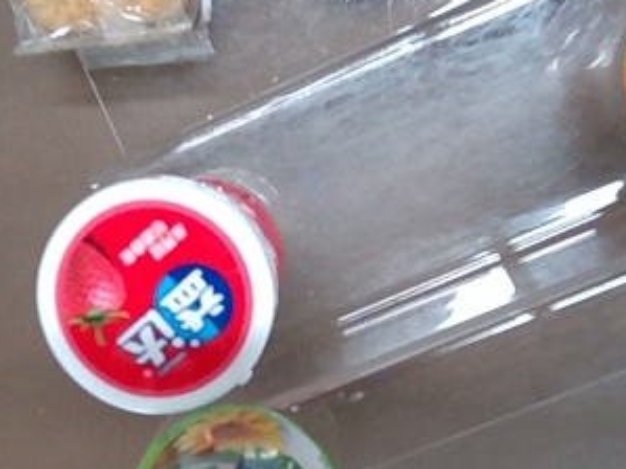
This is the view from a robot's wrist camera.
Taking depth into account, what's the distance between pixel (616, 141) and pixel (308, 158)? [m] 0.123 metres
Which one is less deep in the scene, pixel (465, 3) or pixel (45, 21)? pixel (45, 21)
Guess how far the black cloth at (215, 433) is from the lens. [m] black cloth not found
